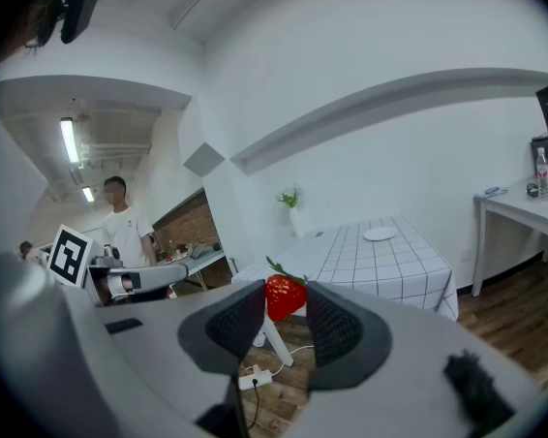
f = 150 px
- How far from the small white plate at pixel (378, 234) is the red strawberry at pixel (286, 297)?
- They're about 66.1 cm apart.
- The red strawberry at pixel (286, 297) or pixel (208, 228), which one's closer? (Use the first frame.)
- That's the red strawberry at pixel (286, 297).
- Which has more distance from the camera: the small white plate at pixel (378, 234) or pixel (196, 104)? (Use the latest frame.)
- That would be pixel (196, 104).
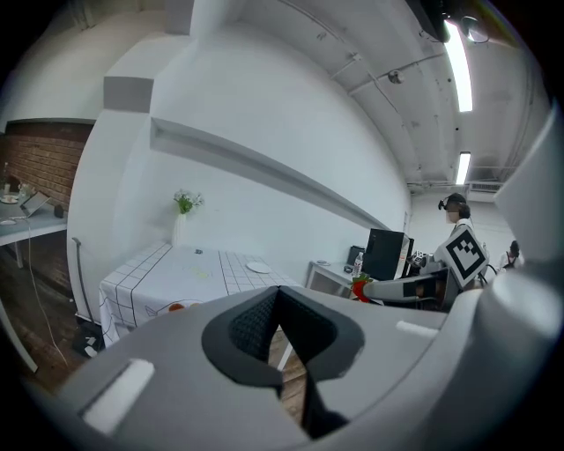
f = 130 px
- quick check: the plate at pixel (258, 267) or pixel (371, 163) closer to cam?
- Should be the plate at pixel (258, 267).
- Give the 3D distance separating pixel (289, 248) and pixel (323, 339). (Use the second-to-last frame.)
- roughly 76.4 cm
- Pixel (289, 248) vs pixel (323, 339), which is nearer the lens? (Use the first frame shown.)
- The closer one is pixel (323, 339).
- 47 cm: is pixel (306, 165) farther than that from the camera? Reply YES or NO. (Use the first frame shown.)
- YES
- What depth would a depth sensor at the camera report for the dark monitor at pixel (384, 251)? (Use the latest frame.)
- Depth: 109.5 cm.
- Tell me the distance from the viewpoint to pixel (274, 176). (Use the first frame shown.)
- Looks like 107.2 cm.
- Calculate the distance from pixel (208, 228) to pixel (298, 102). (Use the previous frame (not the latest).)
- The distance is about 159.7 cm.
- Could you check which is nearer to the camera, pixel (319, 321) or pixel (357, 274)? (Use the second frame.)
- Pixel (319, 321) sits closer.
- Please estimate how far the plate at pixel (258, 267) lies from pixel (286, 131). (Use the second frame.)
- Just about 99.1 cm.
